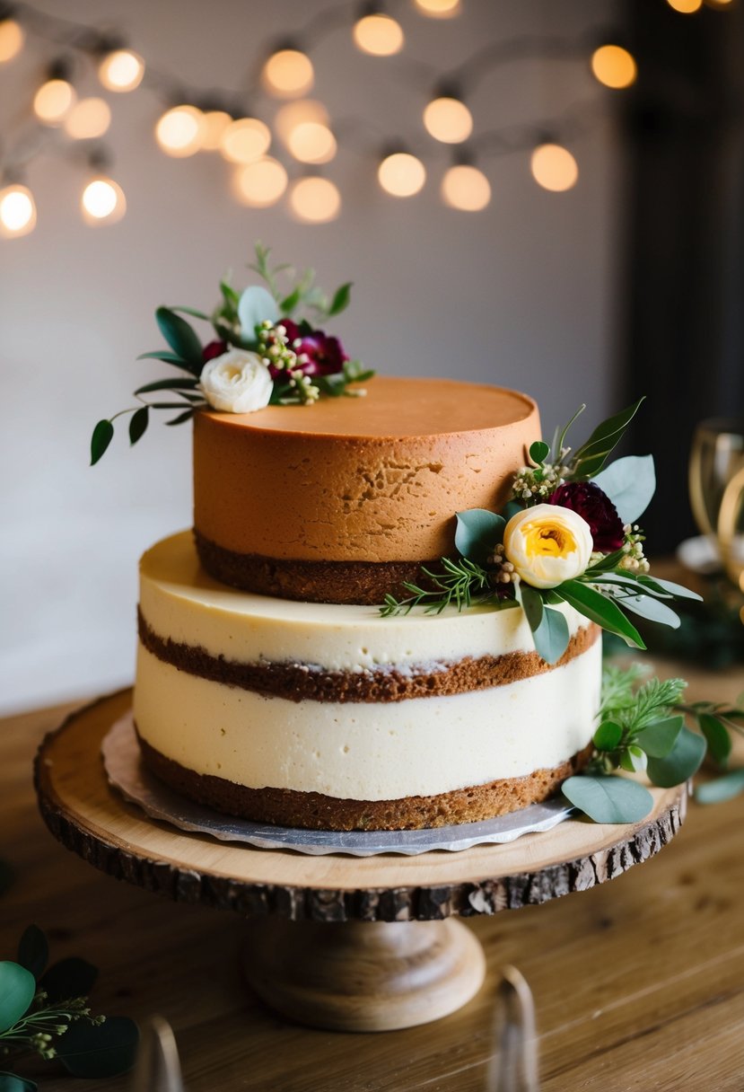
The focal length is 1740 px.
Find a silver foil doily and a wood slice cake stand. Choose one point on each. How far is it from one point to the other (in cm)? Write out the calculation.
Silver foil doily: pixel (294, 838), depth ≈ 75.0 cm
Wood slice cake stand: pixel (333, 900), depth ≈ 70.4 cm
Offset in the image plane ≈ 2.5 cm
Depth offset = 75.0 − 70.4 = 4.6 cm
Straight-line distance = √(offset in the image plane² + depth offset²) = √(2.5² + 4.6²) = 5.2 cm
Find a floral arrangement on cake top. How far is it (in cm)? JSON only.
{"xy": [248, 353], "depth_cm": 81.4}
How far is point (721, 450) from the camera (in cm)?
110.9
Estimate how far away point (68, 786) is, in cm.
80.8
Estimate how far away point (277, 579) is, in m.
0.77
